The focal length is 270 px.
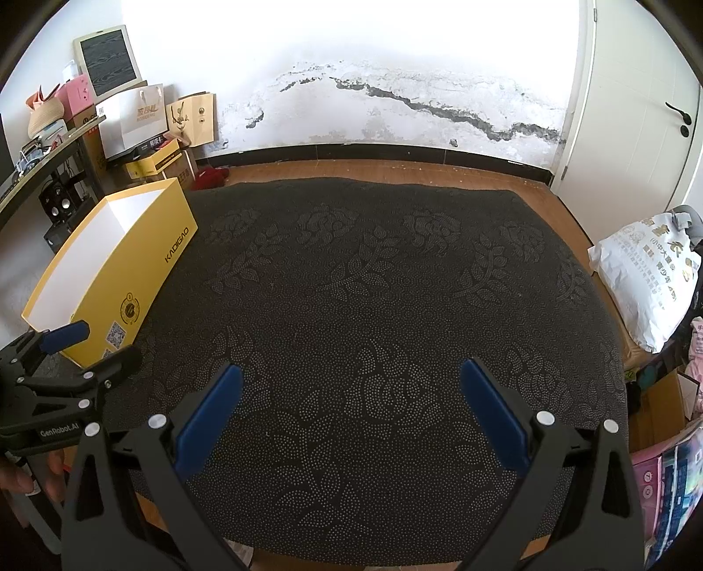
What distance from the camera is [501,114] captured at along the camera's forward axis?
116.8 cm

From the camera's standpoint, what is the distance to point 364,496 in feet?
0.576

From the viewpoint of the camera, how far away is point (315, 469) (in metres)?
0.192

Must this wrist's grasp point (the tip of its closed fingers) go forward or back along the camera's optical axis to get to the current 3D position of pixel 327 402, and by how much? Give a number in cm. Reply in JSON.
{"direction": "forward", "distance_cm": 10.4}

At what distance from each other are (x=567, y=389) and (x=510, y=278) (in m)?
0.169

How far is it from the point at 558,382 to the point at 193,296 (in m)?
0.466

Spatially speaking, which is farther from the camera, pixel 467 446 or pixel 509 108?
pixel 509 108

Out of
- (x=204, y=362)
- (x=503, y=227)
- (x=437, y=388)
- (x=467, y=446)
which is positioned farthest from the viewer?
(x=503, y=227)

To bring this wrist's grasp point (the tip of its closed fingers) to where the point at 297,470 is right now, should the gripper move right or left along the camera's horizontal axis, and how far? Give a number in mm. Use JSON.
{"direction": "left", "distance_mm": 50}

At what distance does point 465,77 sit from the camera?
3.423 feet

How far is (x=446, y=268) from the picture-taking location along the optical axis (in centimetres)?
33.8

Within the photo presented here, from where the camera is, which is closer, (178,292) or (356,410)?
(356,410)

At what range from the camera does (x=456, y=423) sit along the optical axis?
0.214 m

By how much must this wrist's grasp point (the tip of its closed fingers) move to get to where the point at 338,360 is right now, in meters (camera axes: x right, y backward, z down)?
(-0.016, -0.133, 0.035)

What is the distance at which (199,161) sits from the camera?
153.8cm

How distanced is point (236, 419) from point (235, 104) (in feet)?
5.650

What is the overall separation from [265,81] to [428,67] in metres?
0.910

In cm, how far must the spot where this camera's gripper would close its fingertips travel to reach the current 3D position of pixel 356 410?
12.5

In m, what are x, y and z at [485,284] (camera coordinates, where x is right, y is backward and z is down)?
(0.170, -0.318, -0.005)

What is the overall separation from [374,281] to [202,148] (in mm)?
1832

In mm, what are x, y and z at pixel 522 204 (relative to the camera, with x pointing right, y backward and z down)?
(342, -449, -170)

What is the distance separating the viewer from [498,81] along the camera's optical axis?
1.012m

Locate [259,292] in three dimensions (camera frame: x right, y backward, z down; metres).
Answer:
(-0.116, -0.319, 0.005)

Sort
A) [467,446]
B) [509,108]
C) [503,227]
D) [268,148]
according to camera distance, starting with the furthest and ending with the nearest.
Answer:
[268,148], [509,108], [503,227], [467,446]

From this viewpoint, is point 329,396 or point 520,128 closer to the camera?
point 329,396

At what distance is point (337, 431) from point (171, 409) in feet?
0.592

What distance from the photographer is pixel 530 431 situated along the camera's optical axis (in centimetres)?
6.0
